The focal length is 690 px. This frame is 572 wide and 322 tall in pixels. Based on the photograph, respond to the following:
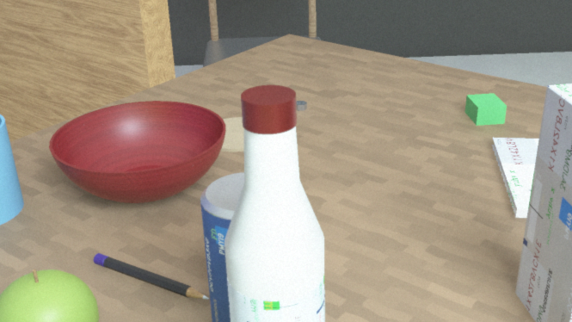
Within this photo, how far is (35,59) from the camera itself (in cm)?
189.7

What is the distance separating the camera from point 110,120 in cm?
81.6

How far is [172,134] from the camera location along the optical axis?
82.5 cm

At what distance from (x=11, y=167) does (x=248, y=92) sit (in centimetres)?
42.1

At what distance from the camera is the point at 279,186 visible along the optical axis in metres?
0.38

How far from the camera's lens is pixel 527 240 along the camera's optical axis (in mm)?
547

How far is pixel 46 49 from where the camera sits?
1.84 m

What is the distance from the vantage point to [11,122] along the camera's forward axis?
2.12 meters

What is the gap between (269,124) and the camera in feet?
1.20

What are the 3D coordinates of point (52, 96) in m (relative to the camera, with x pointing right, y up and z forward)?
(-0.638, 0.176, 1.914)

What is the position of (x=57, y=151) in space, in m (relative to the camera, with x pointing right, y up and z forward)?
(-0.241, 0.010, 0.737)

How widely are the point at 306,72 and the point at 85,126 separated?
1.332 ft

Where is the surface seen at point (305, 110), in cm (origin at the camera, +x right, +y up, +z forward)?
(2.7, 6.9, 95.1)

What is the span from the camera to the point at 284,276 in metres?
0.39
